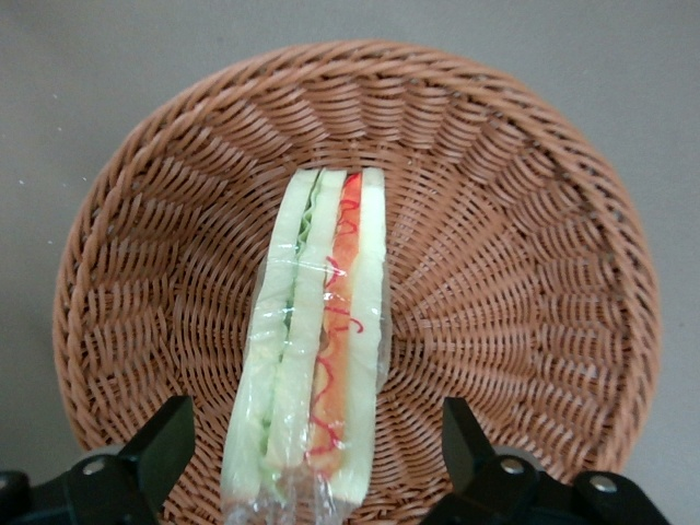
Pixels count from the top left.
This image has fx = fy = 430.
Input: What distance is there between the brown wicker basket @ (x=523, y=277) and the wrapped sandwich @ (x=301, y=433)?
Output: 161 millimetres
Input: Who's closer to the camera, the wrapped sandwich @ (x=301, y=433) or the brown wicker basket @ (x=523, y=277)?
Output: the wrapped sandwich
